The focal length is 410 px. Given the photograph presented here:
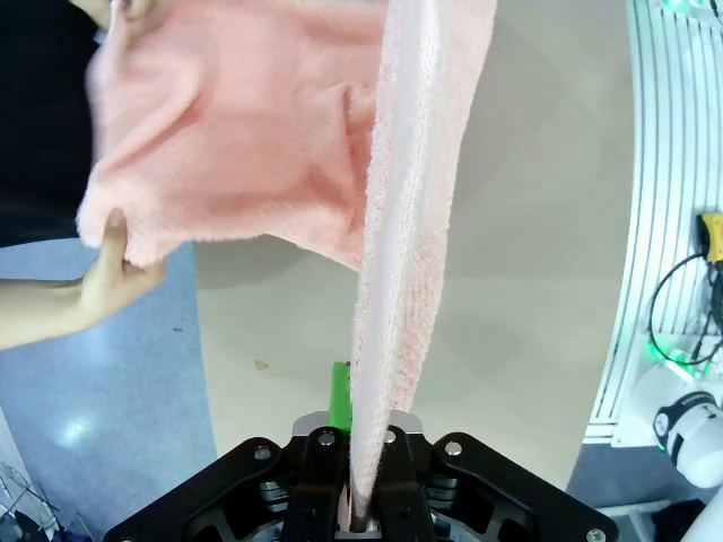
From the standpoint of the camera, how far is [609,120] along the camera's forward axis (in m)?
0.42

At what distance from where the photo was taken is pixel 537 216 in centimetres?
47.3

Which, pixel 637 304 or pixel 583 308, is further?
pixel 637 304

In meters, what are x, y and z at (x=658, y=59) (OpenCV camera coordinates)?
(0.509, -0.373, 0.493)

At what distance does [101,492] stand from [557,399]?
9.592 ft

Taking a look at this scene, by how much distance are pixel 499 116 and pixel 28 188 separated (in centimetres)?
53.5

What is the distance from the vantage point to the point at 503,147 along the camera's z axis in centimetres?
46.2

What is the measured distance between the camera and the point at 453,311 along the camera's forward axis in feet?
1.71

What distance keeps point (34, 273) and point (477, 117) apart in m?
2.42

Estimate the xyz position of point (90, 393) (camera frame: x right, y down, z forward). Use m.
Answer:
(-1.521, 0.655, 1.913)

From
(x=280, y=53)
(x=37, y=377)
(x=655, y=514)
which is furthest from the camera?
(x=37, y=377)

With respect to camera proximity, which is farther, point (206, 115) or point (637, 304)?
point (637, 304)

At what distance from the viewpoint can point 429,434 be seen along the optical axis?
568 mm

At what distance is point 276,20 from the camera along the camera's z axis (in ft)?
1.30

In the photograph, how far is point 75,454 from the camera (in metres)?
2.09

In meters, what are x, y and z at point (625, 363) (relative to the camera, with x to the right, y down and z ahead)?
(0.483, 0.155, 0.628)

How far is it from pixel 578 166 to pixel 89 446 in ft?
9.18

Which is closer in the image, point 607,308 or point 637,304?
point 607,308

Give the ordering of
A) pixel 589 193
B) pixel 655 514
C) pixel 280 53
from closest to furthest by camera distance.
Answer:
pixel 280 53, pixel 589 193, pixel 655 514

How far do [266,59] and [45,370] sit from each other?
100.37 inches

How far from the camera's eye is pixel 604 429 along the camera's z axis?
662 millimetres

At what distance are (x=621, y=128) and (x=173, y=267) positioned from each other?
1637 millimetres

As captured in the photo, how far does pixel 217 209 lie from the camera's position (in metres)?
0.39
